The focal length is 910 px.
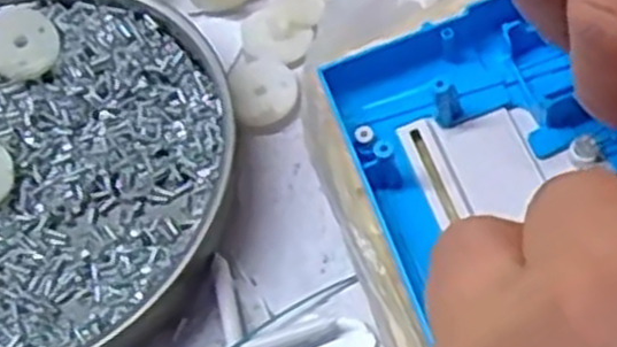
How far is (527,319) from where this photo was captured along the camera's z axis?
0.428ft

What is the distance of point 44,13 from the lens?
12.02 inches

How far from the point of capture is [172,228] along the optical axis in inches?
10.94

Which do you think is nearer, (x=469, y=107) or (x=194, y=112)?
(x=469, y=107)

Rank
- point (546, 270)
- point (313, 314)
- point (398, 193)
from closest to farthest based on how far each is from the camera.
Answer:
point (546, 270) → point (398, 193) → point (313, 314)

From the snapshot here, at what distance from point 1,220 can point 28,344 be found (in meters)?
0.044

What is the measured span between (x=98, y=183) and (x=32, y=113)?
0.033 meters

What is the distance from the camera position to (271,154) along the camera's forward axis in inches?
11.31

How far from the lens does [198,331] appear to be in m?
0.262

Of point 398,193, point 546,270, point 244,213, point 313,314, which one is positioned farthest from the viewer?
point 244,213

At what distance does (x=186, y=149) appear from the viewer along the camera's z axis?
11.29 inches

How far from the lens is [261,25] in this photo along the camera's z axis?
0.994ft

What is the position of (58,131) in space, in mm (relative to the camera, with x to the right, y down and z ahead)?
(-79, -13, 297)

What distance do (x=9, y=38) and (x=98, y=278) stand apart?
0.283ft

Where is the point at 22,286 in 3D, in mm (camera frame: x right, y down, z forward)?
(-84, 33, 277)

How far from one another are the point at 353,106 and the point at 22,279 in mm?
114

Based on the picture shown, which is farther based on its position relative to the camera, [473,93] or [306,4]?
[306,4]

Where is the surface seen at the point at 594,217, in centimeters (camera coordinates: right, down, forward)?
(4.6, 0.7, 14.2)

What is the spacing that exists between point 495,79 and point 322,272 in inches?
2.91

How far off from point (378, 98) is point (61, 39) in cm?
11.6

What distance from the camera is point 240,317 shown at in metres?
0.261

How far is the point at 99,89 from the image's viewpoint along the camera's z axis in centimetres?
29.6

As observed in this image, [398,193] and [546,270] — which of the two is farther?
[398,193]
